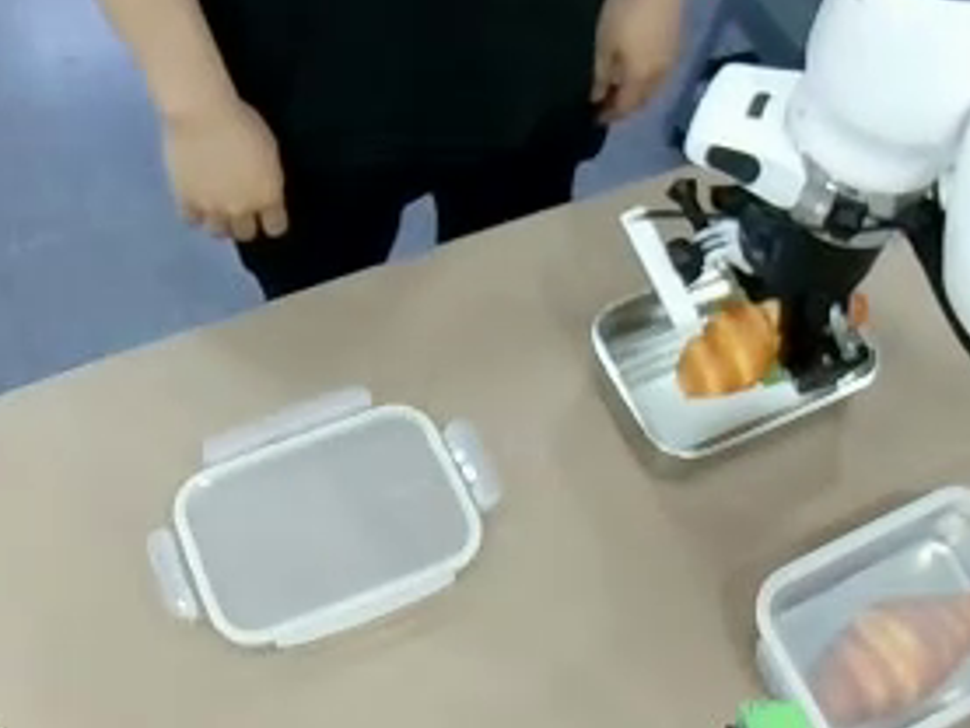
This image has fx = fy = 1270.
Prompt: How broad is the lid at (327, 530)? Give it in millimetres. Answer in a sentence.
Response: The breadth of the lid at (327, 530) is about 216 millimetres.

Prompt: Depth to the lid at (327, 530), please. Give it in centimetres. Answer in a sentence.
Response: The lid at (327, 530) is at a depth of 83.2 centimetres.

